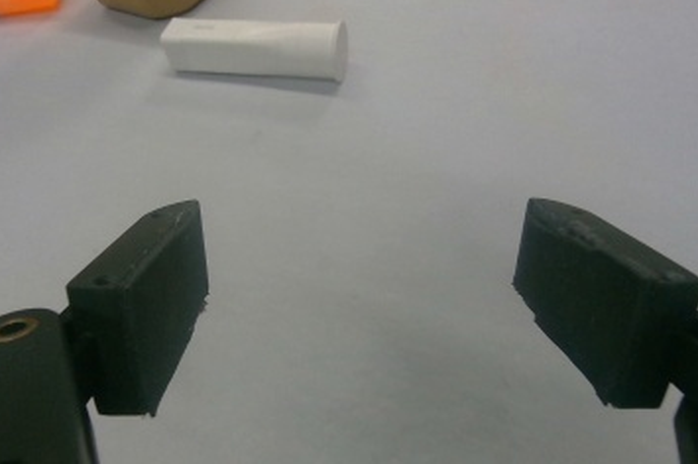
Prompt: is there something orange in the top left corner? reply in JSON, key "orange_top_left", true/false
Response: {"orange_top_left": true}

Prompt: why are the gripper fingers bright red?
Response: They aren't red, they're black.

Prompt: The length of the item at (254, 48) is what? Roughly is fine. Tell me briefly.
Response: close to 9 centimetres

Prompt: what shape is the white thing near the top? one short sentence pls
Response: It's a long, narrow block with a rounded, flared end on the right.

Prompt: Estimate depth: the item at (254, 48). Roughly is fine. Tell me briefly.
Response: Somewhere near 20 centimetres.

